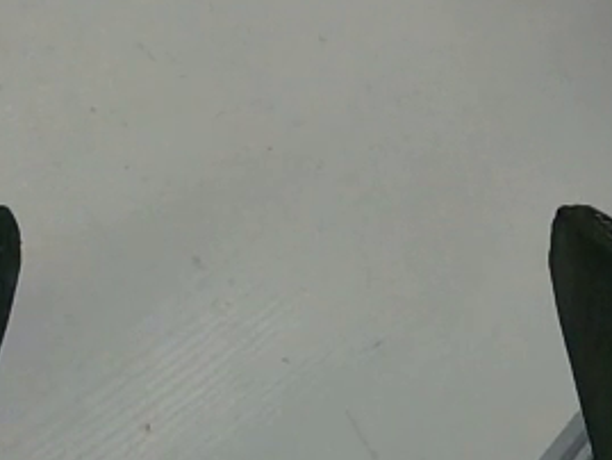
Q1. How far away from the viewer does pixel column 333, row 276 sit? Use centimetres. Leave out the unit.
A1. 46.7

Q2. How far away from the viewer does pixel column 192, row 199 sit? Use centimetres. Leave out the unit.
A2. 43.3

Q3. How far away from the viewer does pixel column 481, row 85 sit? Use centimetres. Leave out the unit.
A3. 53.7

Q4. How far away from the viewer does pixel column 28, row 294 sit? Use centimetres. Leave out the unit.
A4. 39.0

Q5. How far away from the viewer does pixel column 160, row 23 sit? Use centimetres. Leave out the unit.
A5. 43.6

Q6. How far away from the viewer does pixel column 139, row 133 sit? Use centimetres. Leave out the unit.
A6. 42.3

